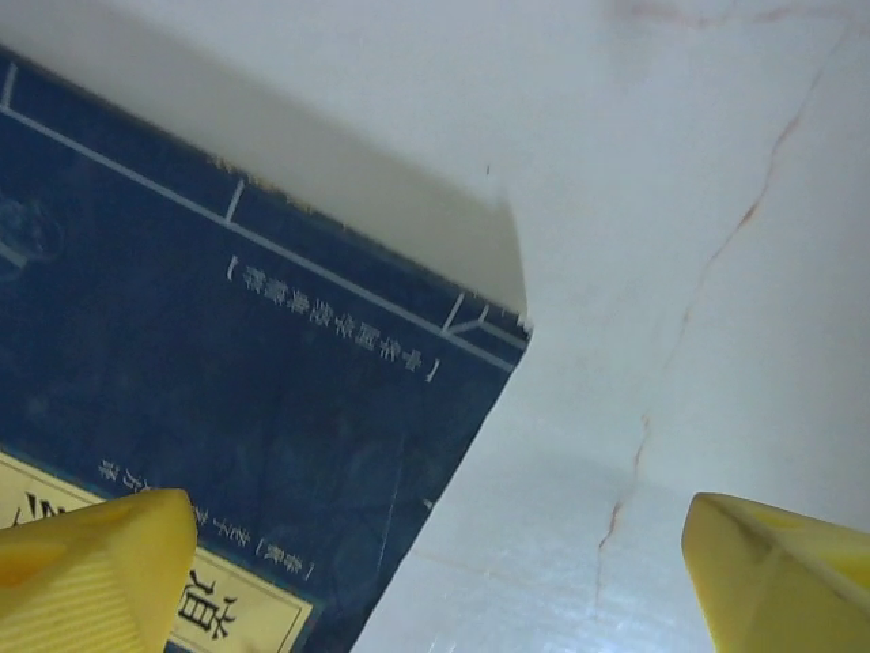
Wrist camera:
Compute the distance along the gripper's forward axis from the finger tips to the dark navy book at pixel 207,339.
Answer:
30mm
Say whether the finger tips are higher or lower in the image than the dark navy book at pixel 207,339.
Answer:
Lower
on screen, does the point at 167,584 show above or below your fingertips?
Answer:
Below
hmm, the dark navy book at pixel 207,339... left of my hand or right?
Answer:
Left
